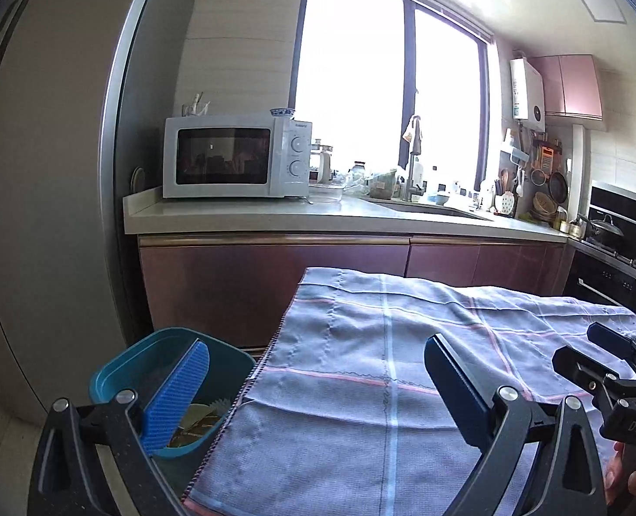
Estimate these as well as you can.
Prompt: How much depth separates the teal plastic bin at pixel column 112, row 373 from the spot at pixel column 497, row 201?
Response: approx. 124.6 centimeters

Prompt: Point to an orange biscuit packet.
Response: I can't spot any orange biscuit packet.

